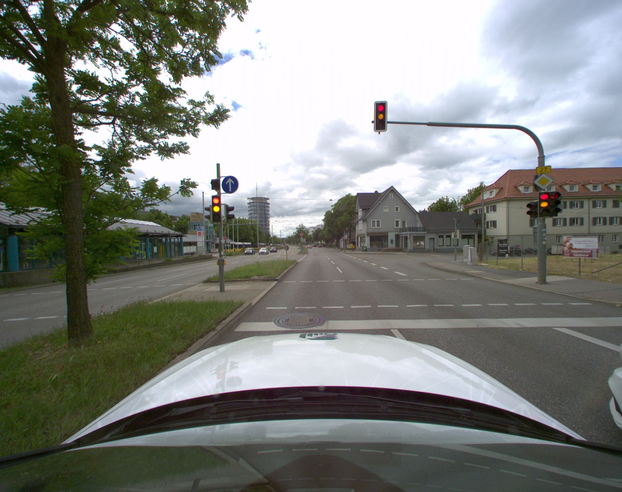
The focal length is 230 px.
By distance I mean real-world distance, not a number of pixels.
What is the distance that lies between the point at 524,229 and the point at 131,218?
52545mm

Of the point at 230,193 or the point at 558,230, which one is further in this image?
the point at 558,230

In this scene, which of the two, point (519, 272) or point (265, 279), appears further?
point (519, 272)

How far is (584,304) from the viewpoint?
5.75m

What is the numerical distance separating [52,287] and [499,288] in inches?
790

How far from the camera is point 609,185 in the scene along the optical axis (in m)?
40.6

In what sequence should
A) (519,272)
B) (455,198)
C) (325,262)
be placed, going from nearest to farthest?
(519,272) → (325,262) → (455,198)

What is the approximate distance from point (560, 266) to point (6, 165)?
1796 centimetres

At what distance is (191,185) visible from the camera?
389cm

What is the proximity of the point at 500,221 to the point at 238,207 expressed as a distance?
48.5 meters

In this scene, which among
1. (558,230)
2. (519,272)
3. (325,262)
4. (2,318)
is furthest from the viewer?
(558,230)

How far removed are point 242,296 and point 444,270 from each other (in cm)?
1159

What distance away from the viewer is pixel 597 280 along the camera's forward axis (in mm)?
8048

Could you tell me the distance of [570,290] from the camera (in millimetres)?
7139

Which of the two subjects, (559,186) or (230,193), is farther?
(559,186)

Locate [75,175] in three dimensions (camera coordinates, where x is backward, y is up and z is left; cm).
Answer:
(-334, 97, 345)

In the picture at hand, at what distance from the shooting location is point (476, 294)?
7.00 meters

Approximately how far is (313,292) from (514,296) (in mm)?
5872

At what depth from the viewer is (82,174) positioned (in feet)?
9.80

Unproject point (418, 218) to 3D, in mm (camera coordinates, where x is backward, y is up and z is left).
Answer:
(-42761, 4823, -18958)

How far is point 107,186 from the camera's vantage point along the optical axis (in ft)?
11.2

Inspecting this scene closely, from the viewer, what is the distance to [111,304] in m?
6.62

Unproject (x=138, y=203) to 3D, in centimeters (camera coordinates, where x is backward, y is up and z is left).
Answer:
(-403, 71, 306)
